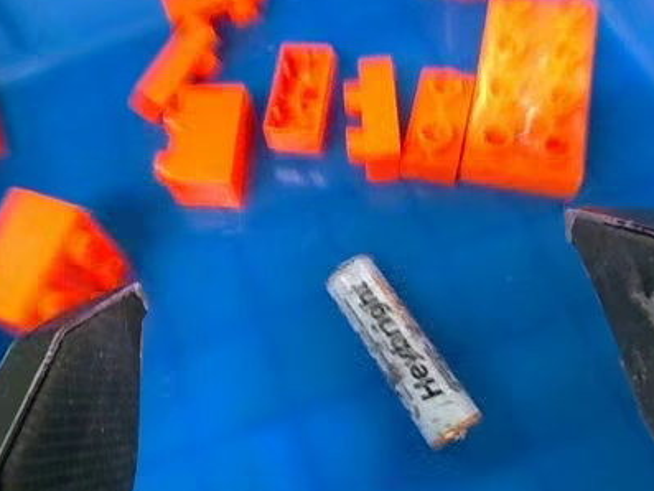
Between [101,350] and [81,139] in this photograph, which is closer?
[101,350]

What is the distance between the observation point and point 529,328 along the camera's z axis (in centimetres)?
16.0

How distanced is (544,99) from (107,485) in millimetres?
145

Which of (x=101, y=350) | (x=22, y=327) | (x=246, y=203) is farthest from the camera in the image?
(x=246, y=203)

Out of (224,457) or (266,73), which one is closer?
(224,457)

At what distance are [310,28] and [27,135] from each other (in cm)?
9.5

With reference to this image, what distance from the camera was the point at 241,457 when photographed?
0.150 m

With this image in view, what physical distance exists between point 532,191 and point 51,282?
4.84 inches

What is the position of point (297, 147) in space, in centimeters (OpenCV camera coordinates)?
(-0.8, -2.7, 18.1)

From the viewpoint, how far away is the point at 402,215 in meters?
0.173

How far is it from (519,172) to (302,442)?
8.6 cm

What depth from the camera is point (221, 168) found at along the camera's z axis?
166mm

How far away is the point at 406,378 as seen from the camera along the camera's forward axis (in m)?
0.151

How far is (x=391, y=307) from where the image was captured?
0.158 metres

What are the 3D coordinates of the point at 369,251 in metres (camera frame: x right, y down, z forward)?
(0.011, 0.001, 0.169)

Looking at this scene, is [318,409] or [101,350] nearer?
[101,350]

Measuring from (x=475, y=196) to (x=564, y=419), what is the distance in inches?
2.35

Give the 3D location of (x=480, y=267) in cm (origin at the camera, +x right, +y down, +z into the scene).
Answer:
(3.9, 0.6, 16.6)

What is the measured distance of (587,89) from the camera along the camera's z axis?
177 mm

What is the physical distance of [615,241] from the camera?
0.293 ft

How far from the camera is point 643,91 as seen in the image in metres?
0.183

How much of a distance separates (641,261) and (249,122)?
0.124 meters

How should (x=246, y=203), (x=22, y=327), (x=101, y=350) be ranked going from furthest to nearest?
(x=246, y=203)
(x=22, y=327)
(x=101, y=350)
